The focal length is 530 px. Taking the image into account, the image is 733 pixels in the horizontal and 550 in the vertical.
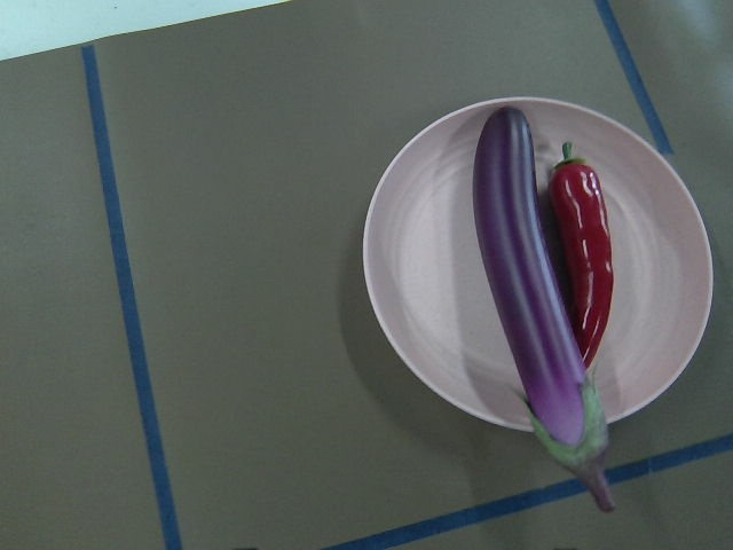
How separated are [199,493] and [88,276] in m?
0.17

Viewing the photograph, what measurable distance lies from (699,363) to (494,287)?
6.00 inches

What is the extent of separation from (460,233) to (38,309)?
0.969 feet

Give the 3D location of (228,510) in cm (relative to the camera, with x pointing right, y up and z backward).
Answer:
(-8.7, -14.6, -33.5)

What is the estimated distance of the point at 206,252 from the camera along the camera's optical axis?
0.37 metres

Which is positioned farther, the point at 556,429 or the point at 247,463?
the point at 247,463

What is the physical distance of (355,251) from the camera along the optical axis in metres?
0.38

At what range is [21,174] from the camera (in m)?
0.39

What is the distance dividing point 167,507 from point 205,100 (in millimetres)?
285

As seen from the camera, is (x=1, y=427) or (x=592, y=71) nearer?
(x=1, y=427)

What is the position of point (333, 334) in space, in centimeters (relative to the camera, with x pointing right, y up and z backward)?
(-2.3, -3.8, -36.2)

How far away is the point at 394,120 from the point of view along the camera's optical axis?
0.40 meters

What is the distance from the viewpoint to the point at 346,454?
1.129 feet

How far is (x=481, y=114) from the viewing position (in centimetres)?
37.6

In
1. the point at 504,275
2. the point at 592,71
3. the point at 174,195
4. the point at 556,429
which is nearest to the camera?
the point at 556,429

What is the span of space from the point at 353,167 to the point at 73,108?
8.45 inches

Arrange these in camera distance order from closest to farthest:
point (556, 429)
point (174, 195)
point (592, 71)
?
point (556, 429) → point (174, 195) → point (592, 71)

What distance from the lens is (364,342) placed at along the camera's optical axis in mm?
361

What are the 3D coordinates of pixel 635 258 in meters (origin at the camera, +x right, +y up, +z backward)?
(0.188, 0.014, -0.374)

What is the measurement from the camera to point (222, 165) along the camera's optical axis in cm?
38.8

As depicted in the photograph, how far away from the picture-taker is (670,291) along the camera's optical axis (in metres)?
0.36

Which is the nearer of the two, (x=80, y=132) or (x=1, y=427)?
(x=1, y=427)

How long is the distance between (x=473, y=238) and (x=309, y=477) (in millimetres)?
194
